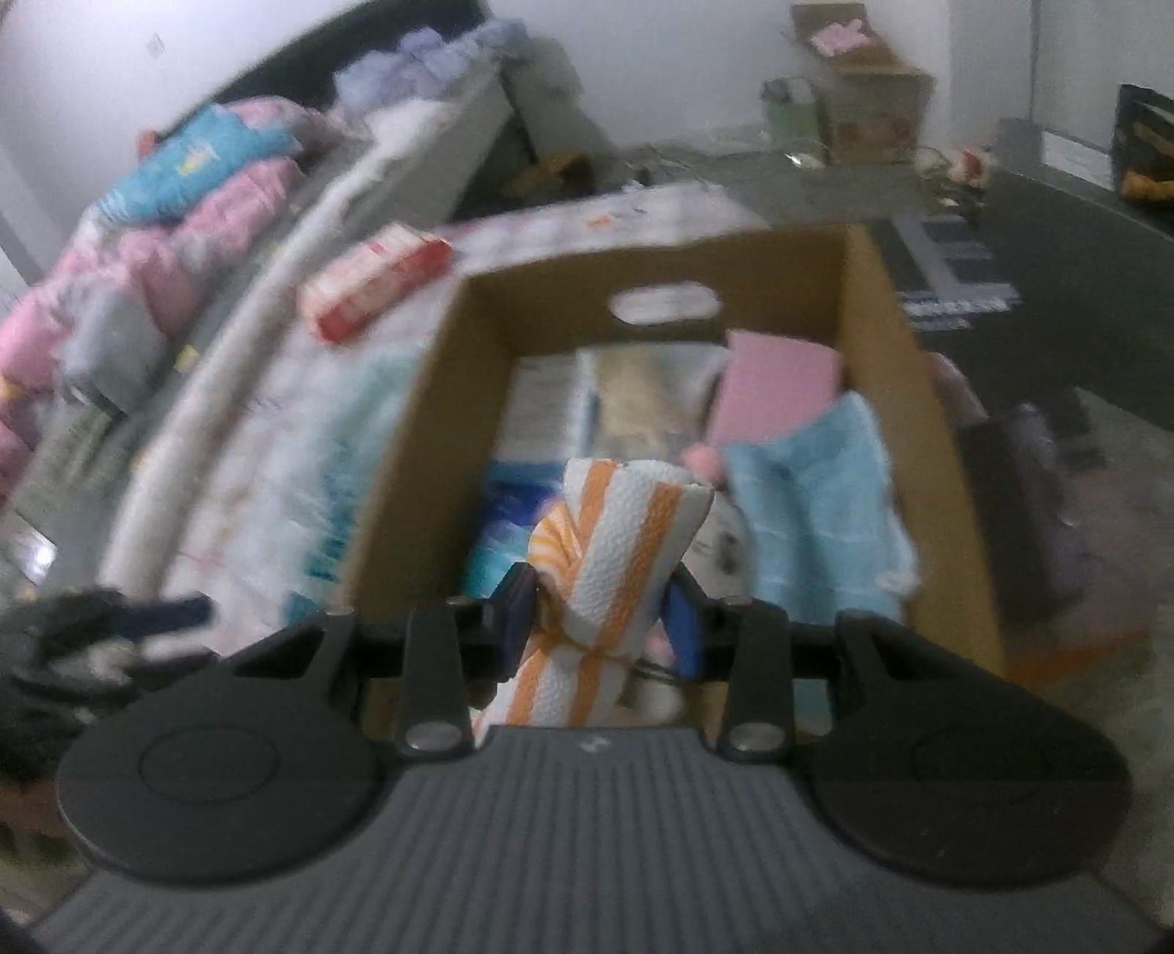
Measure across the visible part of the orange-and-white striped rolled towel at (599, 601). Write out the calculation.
True size ≈ 3.0 cm
Opposite edges: (537, 572), (650, 626)
Size in the image = √((650 − 537)² + (626 − 572)²) = 125 px
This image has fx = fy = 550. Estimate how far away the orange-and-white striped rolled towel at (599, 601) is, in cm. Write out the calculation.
Depth = focal length × true size ÷ size in the image = 550 × 3.0 ÷ 125 = 13.2 cm
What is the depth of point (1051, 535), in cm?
31.4
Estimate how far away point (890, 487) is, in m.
0.271
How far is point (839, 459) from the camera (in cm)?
31.6
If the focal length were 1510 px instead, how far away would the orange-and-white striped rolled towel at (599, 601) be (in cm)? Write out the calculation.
Depth = focal length × true size ÷ size in the image = 1510 × 3.0 ÷ 125 = 36.2 cm
